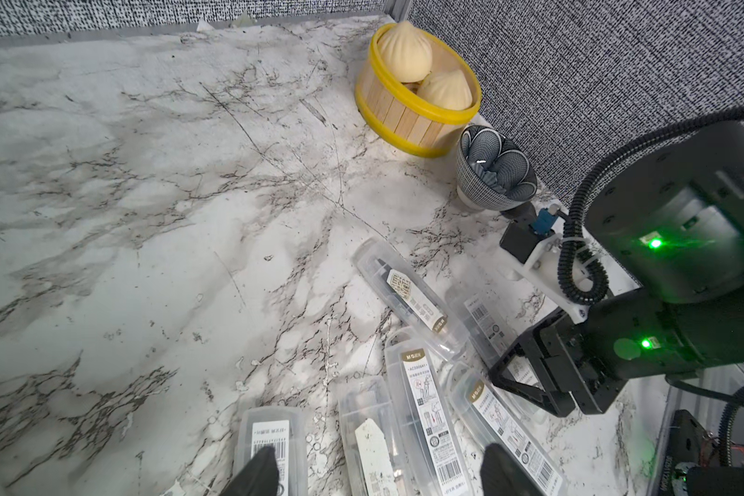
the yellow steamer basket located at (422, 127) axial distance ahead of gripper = 366 millimetres
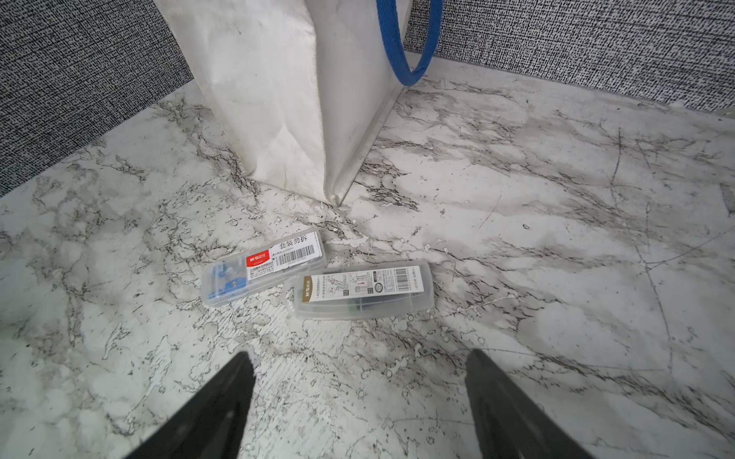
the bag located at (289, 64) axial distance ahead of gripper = 190 millimetres
